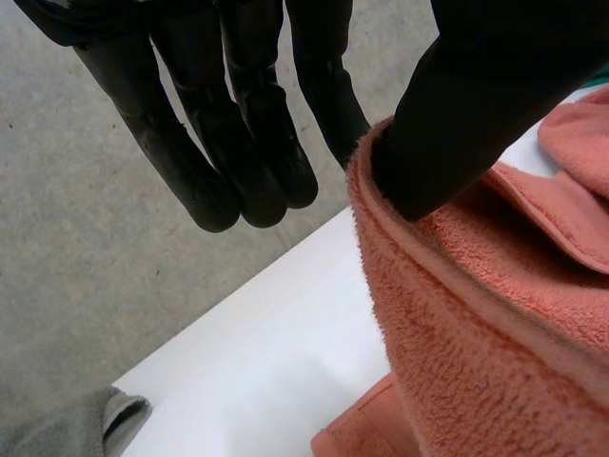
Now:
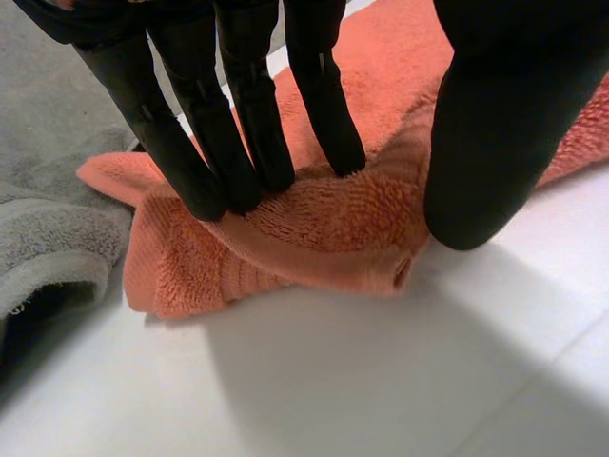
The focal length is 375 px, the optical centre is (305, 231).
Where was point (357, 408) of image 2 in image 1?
out of view
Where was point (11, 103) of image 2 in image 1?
[12, 356]
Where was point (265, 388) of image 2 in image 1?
out of view
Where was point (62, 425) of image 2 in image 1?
out of view
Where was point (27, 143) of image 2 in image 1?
[19, 389]
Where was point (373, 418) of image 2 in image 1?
out of view
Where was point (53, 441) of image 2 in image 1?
out of view
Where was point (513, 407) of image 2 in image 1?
out of view
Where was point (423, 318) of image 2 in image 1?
out of view
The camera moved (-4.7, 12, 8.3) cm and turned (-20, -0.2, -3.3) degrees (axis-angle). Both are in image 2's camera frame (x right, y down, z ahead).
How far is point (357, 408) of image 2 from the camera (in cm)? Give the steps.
Same point in image 1: out of view, so can't triangulate
Depth ≈ 10.1 cm
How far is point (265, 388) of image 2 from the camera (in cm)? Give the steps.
Same point in image 1: out of view, so can't triangulate
Depth ≈ 11.9 cm
